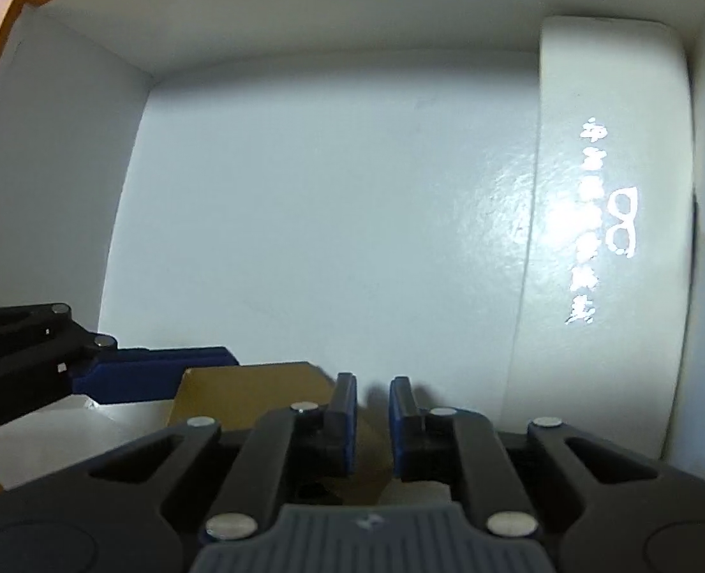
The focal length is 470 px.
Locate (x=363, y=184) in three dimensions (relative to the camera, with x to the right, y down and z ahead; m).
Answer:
(0.004, -0.043, 0.198)

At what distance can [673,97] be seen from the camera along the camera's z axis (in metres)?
0.125

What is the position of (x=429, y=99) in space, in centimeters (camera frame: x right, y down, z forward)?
(3.2, -7.8, 18.8)

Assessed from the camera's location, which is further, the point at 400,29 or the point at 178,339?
the point at 178,339

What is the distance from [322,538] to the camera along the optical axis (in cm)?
5.2

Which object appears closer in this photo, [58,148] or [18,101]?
[18,101]

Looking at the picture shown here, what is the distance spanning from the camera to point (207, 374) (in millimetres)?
152

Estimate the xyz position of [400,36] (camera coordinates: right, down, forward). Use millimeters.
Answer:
(20, -105, 181)

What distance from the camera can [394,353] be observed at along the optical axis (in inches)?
7.28

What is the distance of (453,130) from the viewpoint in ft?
0.601

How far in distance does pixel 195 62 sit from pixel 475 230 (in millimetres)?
180

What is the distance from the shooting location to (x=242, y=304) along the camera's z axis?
21.6 cm

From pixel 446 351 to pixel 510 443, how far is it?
8.5cm

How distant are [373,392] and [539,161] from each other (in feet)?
0.350

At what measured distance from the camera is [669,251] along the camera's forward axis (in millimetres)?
125

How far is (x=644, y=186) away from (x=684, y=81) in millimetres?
45

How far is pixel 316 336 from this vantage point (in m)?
0.199

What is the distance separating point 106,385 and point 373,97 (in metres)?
0.157

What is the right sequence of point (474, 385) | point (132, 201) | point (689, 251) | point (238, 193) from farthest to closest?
point (132, 201), point (238, 193), point (474, 385), point (689, 251)

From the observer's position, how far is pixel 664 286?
126 millimetres

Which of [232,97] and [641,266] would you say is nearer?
[641,266]

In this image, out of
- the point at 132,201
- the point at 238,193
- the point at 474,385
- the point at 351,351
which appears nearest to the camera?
the point at 474,385

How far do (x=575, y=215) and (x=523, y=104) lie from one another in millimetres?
62
